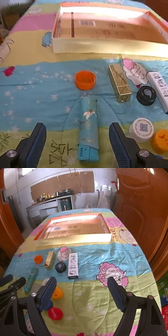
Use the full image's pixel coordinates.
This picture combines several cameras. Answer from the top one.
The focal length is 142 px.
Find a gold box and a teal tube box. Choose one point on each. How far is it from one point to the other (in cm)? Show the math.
Gold box: at (119, 83), depth ~ 19.2 cm
Teal tube box: at (88, 128), depth ~ 15.6 cm
Gap in the image plane ~ 7.0 cm
Depth gap = 19.2 - 15.6 = 3.6 cm
Straight-line distance = sqrt(gap in the image plane**2 + depth gap**2) = sqrt(7.0**2 + 3.6**2) = 7.9 cm
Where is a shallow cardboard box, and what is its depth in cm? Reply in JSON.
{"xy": [116, 46], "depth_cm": 24.7}
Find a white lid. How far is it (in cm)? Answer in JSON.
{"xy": [141, 129], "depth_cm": 15.1}
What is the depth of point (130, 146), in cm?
8.4
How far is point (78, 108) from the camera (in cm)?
18.4
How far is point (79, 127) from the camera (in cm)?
16.4
